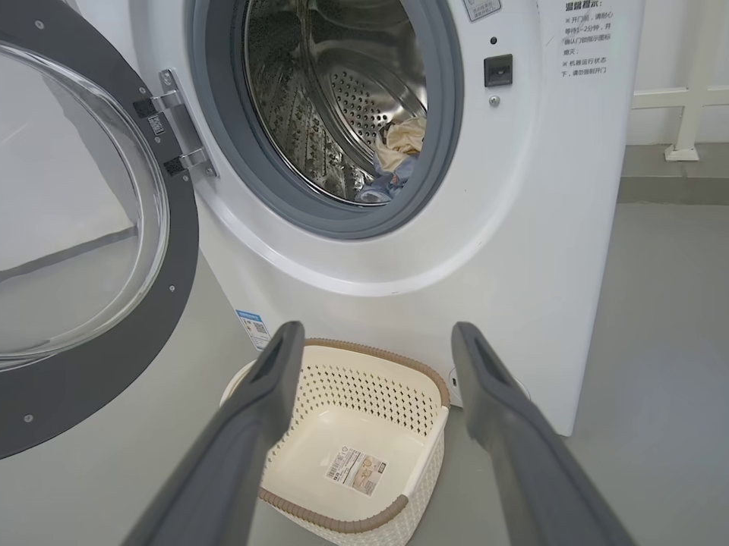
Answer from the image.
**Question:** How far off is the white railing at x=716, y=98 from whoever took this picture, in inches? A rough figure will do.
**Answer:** The white railing at x=716, y=98 sits 31 in from the camera.

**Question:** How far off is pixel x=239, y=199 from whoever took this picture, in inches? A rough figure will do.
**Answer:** Pixel x=239, y=199 sits 20 in from the camera.

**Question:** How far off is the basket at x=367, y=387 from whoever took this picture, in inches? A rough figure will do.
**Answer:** The basket at x=367, y=387 sits 22 in from the camera.

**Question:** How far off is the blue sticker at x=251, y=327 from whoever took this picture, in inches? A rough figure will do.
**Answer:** The blue sticker at x=251, y=327 sits 28 in from the camera.

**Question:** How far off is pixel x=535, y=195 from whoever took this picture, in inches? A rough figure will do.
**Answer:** Pixel x=535, y=195 sits 12 in from the camera.

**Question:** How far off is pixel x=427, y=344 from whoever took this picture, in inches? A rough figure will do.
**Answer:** Pixel x=427, y=344 sits 19 in from the camera.

